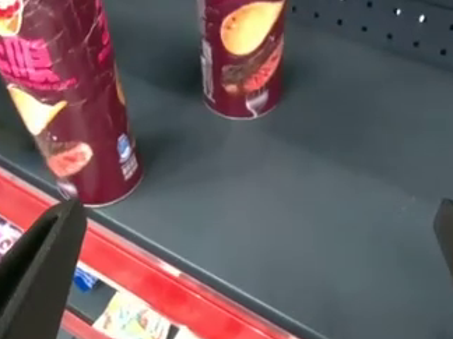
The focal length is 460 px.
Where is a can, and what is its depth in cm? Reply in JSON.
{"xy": [44, 34], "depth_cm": 21.8}
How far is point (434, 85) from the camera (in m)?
0.398
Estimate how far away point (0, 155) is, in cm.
37.4
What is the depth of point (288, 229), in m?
0.314
